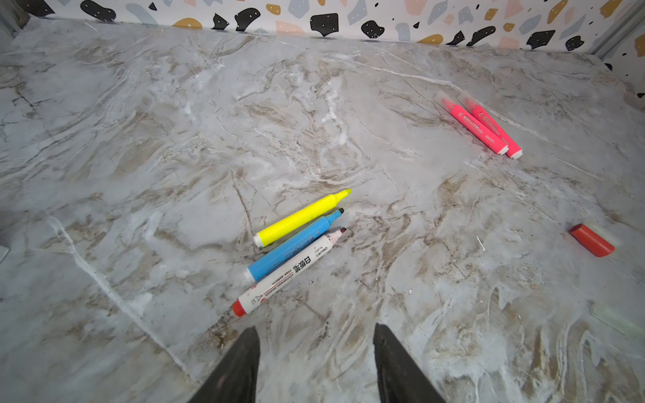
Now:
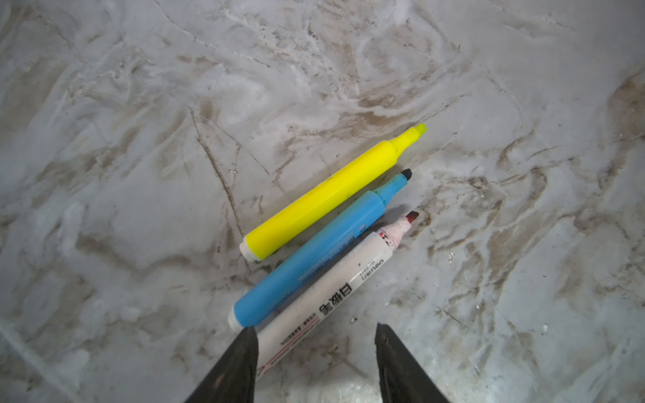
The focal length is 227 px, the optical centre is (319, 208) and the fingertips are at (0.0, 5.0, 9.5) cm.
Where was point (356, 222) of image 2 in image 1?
[314, 229]
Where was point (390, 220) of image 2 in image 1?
[332, 230]
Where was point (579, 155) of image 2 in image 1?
[425, 210]
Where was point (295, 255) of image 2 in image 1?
[281, 245]
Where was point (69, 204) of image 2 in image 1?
[153, 212]
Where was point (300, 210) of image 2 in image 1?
[286, 223]
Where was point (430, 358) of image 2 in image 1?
[351, 305]
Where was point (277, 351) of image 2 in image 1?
[268, 288]
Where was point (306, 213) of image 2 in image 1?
[289, 224]
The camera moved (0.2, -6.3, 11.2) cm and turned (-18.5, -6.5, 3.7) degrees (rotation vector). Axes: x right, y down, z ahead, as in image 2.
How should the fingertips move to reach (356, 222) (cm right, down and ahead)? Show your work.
In image 1: (314, 229)
Lens distortion: small
Without the rotation = (314, 229) rotated by (18.5, 6.5, -3.7) degrees = (339, 154)
Shift in y = 154 − 222 = -68 px
Pixels from centre = 154 − 208 = -54 px
Depth = (focal length × move down − pixels from centre × move ahead) ÷ shift = (227 × (-6.3) − (-54) × 11.2) ÷ (-68) = (-1430.1 − (-604.8)) ÷ (-68) = -825.3 ÷ (-68) = 12.1 cm
Right of the camera = (x − centre x) × depth ÷ focal length = (356 − 319) × 12.1 ÷ 227 = 2.0 cm
Down from the camera = (y − centre y) × depth ÷ focal length = (222 − 208) × 12.1 ÷ 227 = 0.7 cm
Offset = (right, down, depth) − fingertips = (2.0, 0.7, 12.1) − (0.0, 5.0, 9.5) = (2.0, -4.3, 2.6) cm
Between the fingers? no
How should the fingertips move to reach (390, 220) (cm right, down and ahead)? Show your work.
In image 1: (332, 230)
Lens distortion: small
Without the rotation = (332, 230) rotated by (18.5, 6.5, -3.7) degrees = (358, 154)
Shift in y = 154 − 220 = -66 px
Pixels from centre = 154 − 208 = -54 px
Depth = (focal length × move down − pixels from centre × move ahead) ÷ shift = (227 × (-6.3) − (-54) × 11.2) ÷ (-66) = (-1430.1 − (-604.8)) ÷ (-66) = -825.3 ÷ (-66) = 12.5 cm
Right of the camera = (x − centre x) × depth ÷ focal length = (390 − 319) × 12.5 ÷ 227 = 3.9 cm
Down from the camera = (y − centre y) × depth ÷ focal length = (220 − 208) × 12.5 ÷ 227 = 0.7 cm
Offset = (right, down, depth) − fingertips = (3.9, 0.7, 12.5) − (0.0, 5.0, 9.5) = (3.9, -4.3, 3.0) cm
Between the fingers? no
